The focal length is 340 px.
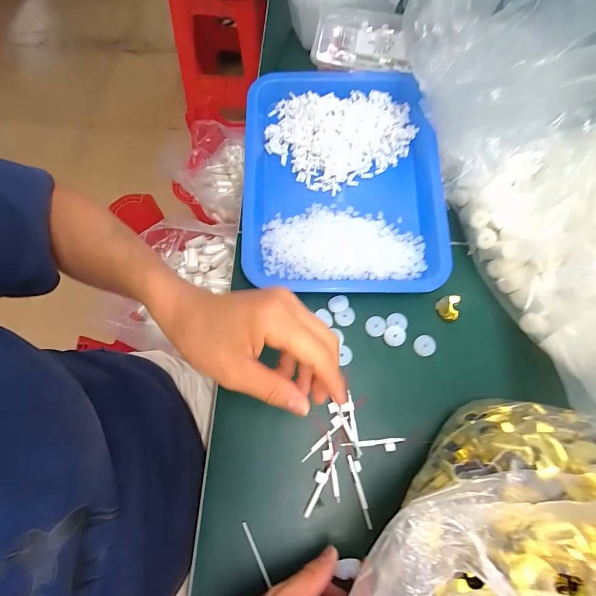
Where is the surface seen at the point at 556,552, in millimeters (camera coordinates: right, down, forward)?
(162, 160, 211)

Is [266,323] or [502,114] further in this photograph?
[502,114]

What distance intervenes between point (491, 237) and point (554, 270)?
0.217ft

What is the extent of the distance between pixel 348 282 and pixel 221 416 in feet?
0.606

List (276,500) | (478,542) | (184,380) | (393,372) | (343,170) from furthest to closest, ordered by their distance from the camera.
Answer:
1. (184,380)
2. (343,170)
3. (393,372)
4. (276,500)
5. (478,542)

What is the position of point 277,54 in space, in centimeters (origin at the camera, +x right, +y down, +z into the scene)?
(-3.6, -42.4, 58.7)

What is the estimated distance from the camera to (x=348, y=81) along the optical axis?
1.395 feet

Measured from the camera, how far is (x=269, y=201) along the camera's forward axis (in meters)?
0.404

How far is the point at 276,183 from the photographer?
0.411 m

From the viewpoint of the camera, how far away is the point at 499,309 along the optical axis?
374 mm

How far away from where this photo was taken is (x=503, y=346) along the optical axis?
14.25 inches

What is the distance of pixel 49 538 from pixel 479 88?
45.6 centimetres

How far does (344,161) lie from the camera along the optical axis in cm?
40.4

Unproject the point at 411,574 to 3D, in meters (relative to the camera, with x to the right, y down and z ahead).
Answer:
(0.064, 0.156, 0.191)

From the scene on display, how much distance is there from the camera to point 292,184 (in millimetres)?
410

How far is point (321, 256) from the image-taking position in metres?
0.372

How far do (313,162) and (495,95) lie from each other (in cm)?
19.1

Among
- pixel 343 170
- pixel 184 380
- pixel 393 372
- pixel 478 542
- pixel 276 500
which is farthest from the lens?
pixel 184 380

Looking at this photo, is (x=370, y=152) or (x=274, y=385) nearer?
(x=274, y=385)

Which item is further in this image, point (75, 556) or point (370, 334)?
point (370, 334)

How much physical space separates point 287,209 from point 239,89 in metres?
1.147

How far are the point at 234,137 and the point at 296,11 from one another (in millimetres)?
502

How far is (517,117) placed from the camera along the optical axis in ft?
1.061
